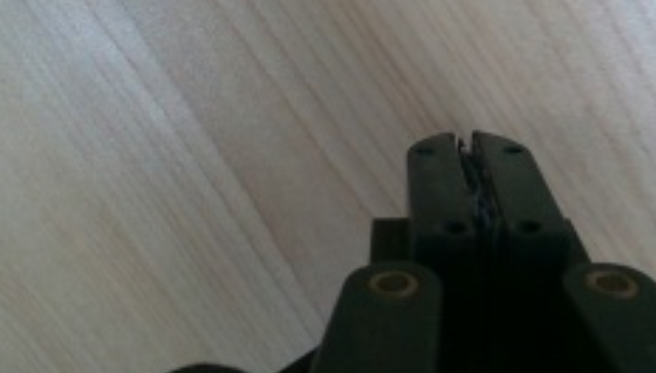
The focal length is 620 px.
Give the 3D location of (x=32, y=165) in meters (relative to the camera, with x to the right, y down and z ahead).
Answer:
(-0.062, -0.005, 0.141)

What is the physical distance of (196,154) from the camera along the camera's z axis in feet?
0.428

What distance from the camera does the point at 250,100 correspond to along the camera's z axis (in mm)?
124

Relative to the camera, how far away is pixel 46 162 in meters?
0.140

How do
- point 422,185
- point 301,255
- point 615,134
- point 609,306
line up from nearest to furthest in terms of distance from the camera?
point 609,306 < point 422,185 < point 615,134 < point 301,255

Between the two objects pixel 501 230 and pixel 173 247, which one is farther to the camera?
pixel 173 247

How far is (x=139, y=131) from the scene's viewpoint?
0.132 metres

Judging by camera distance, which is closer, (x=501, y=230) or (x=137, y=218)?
(x=501, y=230)

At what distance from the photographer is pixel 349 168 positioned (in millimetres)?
123

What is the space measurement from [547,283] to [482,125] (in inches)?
1.80

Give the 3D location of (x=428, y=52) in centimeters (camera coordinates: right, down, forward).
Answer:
(1.9, -2.5, 11.3)

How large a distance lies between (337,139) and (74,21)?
5.8 cm

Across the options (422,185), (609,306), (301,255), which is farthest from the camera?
(301,255)

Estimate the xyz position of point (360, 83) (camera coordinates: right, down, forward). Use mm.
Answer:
(7, -20, 118)

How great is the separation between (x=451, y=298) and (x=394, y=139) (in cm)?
4.7

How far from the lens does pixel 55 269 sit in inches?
5.76

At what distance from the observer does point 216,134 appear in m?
0.128

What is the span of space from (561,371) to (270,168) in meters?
0.072

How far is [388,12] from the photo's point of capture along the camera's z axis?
113 millimetres

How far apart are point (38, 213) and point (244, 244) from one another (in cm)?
4.7

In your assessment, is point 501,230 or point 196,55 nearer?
point 501,230

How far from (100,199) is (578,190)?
99 mm

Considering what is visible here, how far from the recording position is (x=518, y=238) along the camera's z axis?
0.074 m
